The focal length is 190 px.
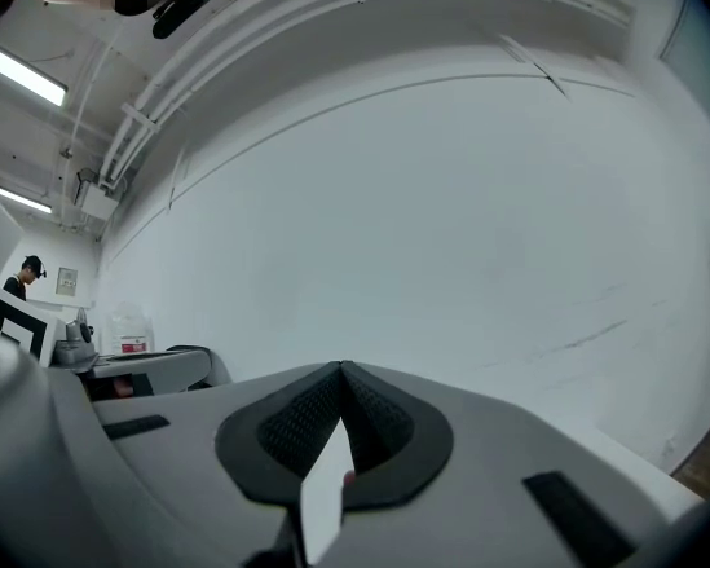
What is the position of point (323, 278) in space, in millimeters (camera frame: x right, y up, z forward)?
(-100, 16, 626)

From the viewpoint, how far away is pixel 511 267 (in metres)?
0.474

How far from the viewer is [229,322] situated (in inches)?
28.52

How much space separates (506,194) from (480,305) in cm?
35.2

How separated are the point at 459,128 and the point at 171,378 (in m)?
0.921

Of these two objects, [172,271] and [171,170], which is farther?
[171,170]

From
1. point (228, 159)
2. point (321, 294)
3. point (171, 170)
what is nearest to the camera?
point (321, 294)

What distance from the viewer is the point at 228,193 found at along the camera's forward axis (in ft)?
2.739

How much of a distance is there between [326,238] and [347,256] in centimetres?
10.1

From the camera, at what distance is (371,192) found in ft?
2.002

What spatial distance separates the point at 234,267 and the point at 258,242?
0.520ft

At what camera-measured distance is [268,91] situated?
3.017ft

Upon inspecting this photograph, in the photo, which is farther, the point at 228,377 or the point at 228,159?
the point at 228,159

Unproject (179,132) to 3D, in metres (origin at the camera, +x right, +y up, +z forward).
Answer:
(-2.009, 1.710, 1.356)

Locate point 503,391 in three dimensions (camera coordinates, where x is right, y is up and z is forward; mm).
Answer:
(411, -301, 442)

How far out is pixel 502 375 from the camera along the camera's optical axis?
17.74 inches

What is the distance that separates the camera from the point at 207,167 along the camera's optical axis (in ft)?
3.143

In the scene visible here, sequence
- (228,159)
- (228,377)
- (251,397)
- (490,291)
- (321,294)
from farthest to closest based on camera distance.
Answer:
(228,159) → (228,377) → (321,294) → (490,291) → (251,397)

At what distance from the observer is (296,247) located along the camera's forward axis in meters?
0.667

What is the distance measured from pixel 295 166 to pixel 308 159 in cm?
6.4

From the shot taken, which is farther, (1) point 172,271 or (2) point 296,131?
(1) point 172,271

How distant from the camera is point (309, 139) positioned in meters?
0.719

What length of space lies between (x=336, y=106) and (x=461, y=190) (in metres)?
0.699
